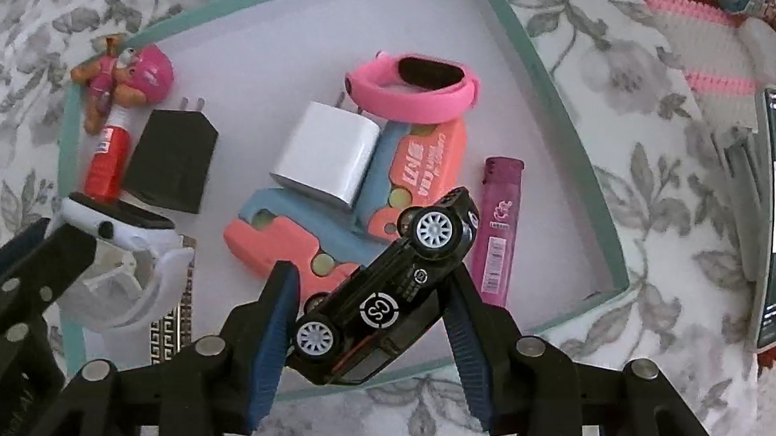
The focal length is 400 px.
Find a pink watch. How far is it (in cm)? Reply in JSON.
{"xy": [449, 86], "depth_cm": 18.1}
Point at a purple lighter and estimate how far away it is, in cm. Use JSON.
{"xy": [500, 206], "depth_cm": 18.1}
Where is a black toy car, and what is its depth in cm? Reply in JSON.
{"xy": [352, 331], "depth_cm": 9.8}
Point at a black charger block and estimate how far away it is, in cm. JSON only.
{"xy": [170, 162], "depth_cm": 18.8}
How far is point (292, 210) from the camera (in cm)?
18.2
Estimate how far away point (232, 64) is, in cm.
24.0
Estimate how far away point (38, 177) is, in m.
0.232
